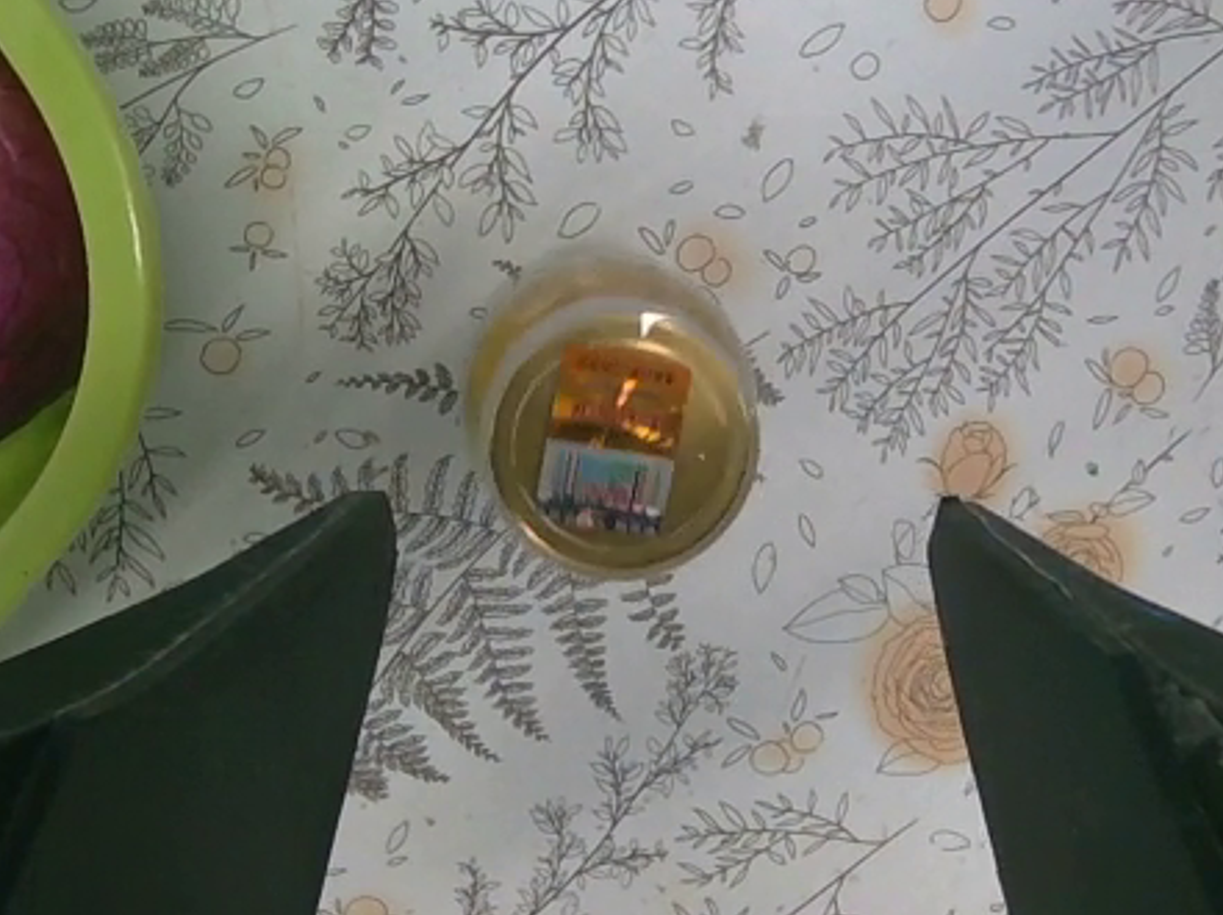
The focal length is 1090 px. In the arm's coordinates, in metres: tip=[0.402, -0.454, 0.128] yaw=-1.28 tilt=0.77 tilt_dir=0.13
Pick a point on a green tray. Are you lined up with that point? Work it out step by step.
Green tray: pixel (6, 533)
Where the gripper would land if lowered straight down: (656, 514)
Gap right in the image ≈ -0.094 m
Gap up in the image ≈ -0.005 m
Image right, in the arm's axes = (cos(yaw), sin(yaw)) = (cos(-1.28), sin(-1.28)) = (0.287, -0.958)
Image up, in the arm's axes = (-sin(yaw), cos(yaw)) = (0.958, 0.287)
Move = gap right × image right + gap up × image up = -0.094 × (0.287, -0.958) + (-0.005) × (0.958, 0.287) = (-0.032, 0.089) m
New position = tip + move = (0.402, -0.454) + (-0.032, 0.089) = (0.370, -0.365) m
Distance to move = √((-0.032)² + 0.089²) = 0.095 m
Lined up (within 0.02 m)? 0.095 ≥ 0.02, so no
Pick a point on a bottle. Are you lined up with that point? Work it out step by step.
Bottle: pixel (611, 384)
Where the gripper would land if lowered straight down: (656, 514)
Gap right in the image ≈ -0.007 m
Gap up in the image ≈ 0.020 m
Image right, in the arm's axes = (cos(yaw), sin(yaw)) = (cos(-1.28), sin(-1.28)) = (0.287, -0.958)
Image up, in the arm's axes = (-sin(yaw), cos(yaw)) = (0.958, 0.287)
Move = gap right × image right + gap up × image up = -0.007 × (0.287, -0.958) + 0.020 × (0.958, 0.287) = (0.017, 0.012) m
New position = tip + move = (0.402, -0.454) + (0.017, 0.012) = (0.419, -0.442) m
Distance to move = √(0.017² + 0.012²) = 0.021 m
Lined up (within 0.02 m)? 0.021 ≥ 0.02, so no
